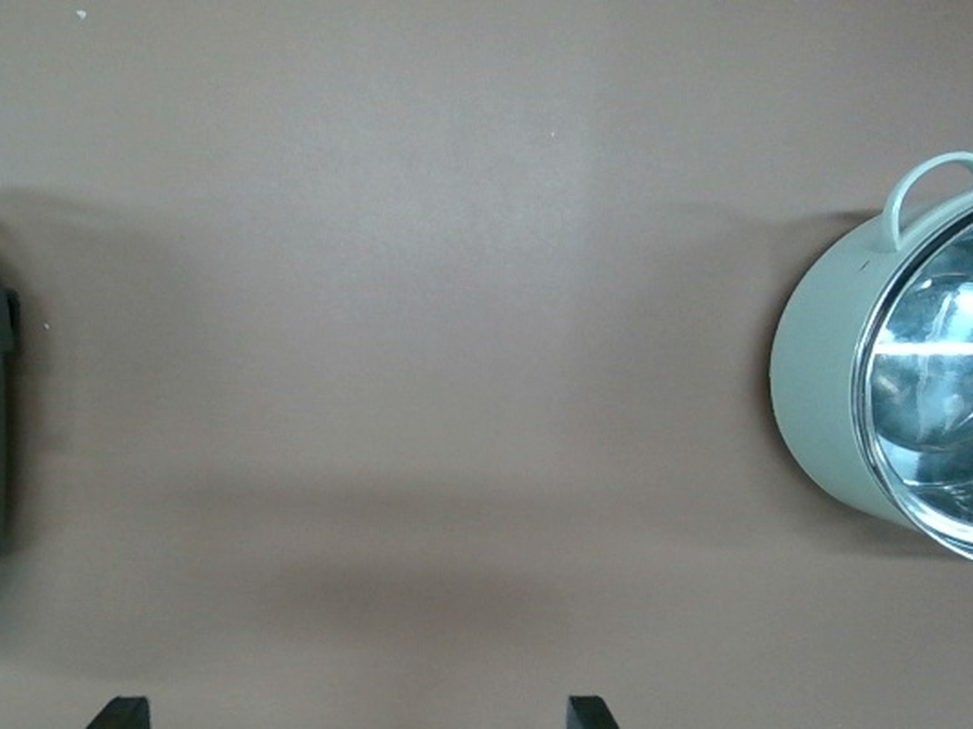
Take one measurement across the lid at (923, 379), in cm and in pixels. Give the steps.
Real size ≈ 18.0 cm
Edge pixels: (923, 254), (923, 529)
Apparent size = 529 - 254 = 275 px
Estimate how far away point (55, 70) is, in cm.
55.3
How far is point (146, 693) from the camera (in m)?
0.641
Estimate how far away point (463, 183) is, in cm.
55.8
